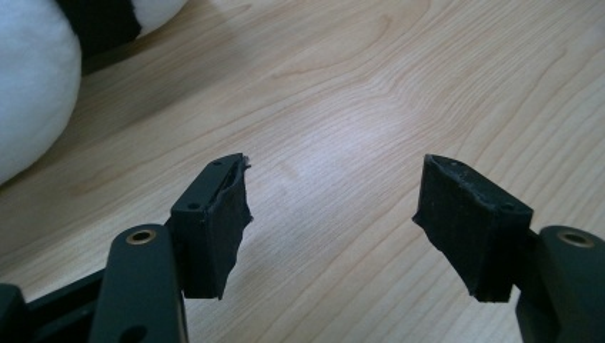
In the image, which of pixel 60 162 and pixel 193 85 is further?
pixel 193 85

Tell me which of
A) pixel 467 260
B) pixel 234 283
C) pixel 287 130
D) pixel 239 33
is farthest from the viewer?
pixel 239 33

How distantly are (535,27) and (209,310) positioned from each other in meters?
0.285

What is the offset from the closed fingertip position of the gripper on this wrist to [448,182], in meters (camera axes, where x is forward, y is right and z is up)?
(-0.027, 0.030, -0.001)

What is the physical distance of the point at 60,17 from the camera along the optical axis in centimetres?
11.3

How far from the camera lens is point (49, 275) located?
128mm

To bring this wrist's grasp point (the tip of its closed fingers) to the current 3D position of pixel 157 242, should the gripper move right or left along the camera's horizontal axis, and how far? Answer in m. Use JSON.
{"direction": "left", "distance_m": 0.041}

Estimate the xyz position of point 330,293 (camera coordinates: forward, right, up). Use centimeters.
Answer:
(13.6, 1.2, -5.3)

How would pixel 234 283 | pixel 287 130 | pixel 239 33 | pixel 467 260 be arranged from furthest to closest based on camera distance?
1. pixel 239 33
2. pixel 287 130
3. pixel 234 283
4. pixel 467 260

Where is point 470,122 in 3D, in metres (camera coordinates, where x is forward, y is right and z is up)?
(0.183, 0.100, 0.029)

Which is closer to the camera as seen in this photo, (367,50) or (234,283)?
(234,283)

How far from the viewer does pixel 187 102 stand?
16.9 cm

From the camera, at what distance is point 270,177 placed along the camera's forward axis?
0.155 m

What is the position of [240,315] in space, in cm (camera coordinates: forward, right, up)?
(12.9, -2.6, -6.0)

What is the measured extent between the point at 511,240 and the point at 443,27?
0.639 feet

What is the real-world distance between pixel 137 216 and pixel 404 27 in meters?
0.201

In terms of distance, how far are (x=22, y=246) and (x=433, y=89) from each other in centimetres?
22.5

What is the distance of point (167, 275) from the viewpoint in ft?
0.188

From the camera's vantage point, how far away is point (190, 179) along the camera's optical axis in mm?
151

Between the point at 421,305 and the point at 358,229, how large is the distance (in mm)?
43

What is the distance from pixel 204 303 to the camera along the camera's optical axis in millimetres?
129

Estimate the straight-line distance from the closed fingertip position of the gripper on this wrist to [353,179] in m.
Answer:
0.051

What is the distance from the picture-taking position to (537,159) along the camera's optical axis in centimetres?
17.7

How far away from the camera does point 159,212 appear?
143 millimetres

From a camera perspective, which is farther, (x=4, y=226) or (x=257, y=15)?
(x=257, y=15)

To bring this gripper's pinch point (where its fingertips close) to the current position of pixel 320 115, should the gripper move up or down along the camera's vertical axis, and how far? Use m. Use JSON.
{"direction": "up", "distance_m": 0.034}

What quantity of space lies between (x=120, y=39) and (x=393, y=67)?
0.495 feet
